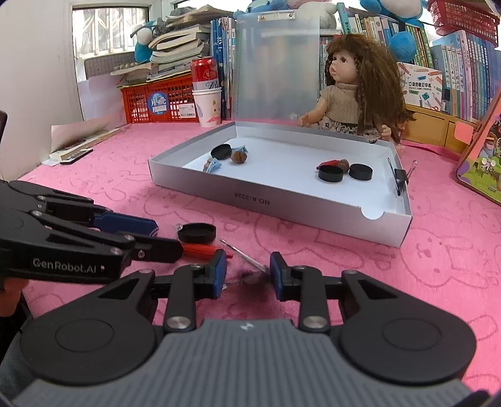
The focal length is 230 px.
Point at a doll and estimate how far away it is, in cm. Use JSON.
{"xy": [362, 96], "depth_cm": 36.7}
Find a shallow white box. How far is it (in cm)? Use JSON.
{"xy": [274, 166], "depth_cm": 33.2}
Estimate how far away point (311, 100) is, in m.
0.504
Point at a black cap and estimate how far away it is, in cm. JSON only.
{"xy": [327, 172], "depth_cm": 29.6}
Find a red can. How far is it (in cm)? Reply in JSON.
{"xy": [204, 68], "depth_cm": 49.2}
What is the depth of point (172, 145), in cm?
45.1
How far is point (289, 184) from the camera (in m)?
0.283
